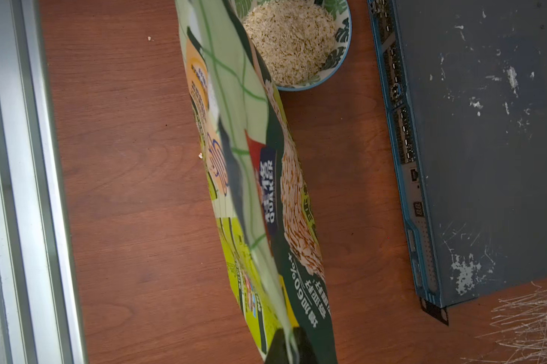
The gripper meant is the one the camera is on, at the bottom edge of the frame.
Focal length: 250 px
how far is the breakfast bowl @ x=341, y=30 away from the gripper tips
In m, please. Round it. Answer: Looks like 0.26 m.
